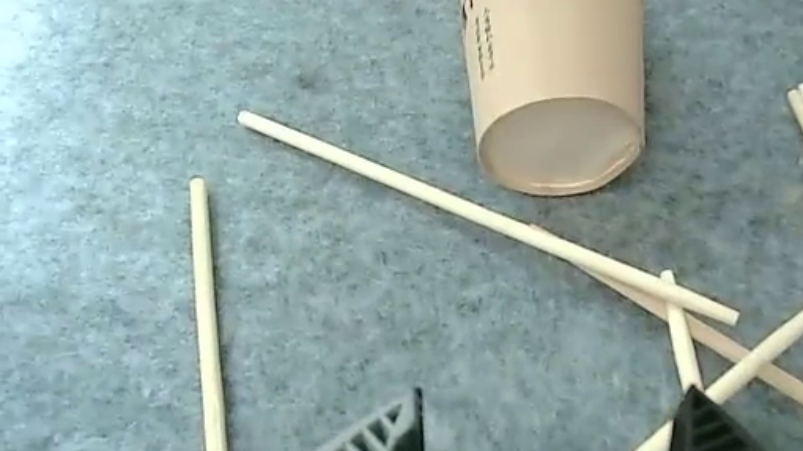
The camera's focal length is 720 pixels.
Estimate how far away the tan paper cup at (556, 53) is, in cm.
19.2
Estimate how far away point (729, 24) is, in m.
0.240
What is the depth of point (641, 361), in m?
0.190
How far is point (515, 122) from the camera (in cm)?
18.6
